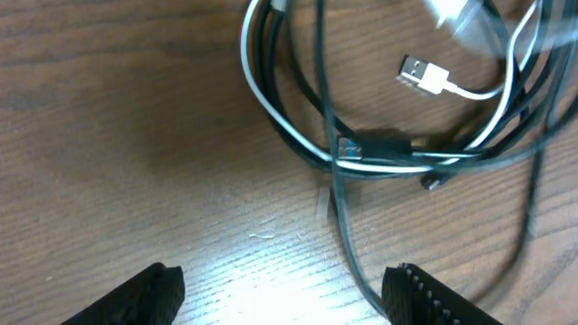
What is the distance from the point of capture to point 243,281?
17.6cm

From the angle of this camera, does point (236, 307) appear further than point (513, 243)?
No

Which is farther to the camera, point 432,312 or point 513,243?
point 513,243

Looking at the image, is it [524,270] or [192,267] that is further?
[524,270]

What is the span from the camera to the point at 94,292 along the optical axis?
163 mm

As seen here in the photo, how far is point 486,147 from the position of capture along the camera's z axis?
20.2cm

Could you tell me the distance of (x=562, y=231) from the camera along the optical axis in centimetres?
21.4

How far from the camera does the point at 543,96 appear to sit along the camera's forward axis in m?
0.21

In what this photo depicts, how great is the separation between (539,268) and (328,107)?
0.579 feet

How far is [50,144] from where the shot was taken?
6.30 inches

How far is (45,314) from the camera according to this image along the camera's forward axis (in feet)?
0.52

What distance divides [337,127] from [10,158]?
0.17 metres

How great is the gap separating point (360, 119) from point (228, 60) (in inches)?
3.21

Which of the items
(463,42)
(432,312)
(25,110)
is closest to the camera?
(432,312)

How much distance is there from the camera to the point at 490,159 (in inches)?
7.97

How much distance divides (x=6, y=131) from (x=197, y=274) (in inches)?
4.71

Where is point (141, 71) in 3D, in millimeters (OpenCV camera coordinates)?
(-77, -48, 168)

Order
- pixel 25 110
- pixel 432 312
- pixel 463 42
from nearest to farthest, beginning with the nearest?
pixel 432 312 < pixel 25 110 < pixel 463 42

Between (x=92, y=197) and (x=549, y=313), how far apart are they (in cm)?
29.0

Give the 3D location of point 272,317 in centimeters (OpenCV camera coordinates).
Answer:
(-0.9, 8.7, 17.9)

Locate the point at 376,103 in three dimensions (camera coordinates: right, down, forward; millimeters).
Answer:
(51, -35, 191)

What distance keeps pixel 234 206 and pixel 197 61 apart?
0.264 feet

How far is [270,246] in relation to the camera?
17.9 cm
